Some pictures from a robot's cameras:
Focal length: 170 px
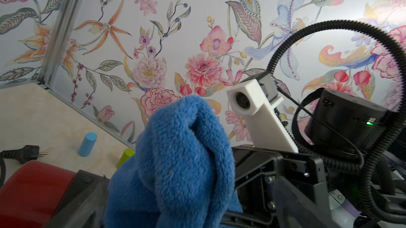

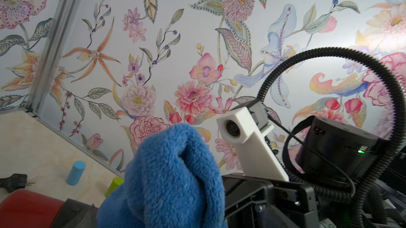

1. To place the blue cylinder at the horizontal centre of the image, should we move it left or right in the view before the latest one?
right
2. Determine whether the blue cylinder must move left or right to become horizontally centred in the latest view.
right
